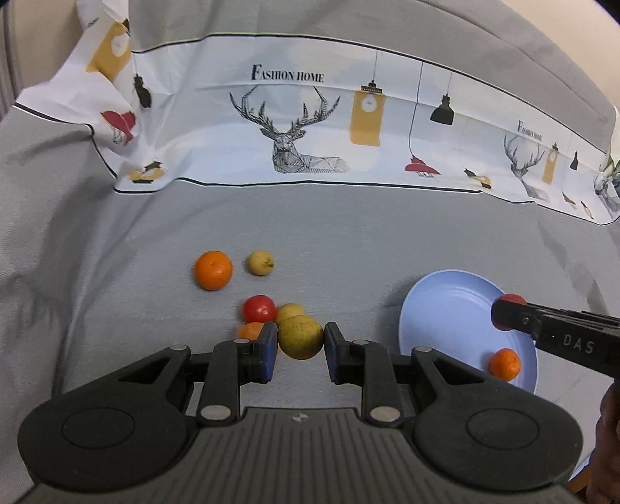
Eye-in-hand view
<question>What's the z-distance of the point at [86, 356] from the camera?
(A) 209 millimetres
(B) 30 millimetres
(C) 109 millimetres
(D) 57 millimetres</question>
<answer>A</answer>
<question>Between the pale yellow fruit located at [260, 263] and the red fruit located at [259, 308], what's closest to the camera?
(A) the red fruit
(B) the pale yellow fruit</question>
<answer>A</answer>
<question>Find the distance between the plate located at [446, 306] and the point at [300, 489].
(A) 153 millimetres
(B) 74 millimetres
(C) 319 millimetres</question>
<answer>C</answer>
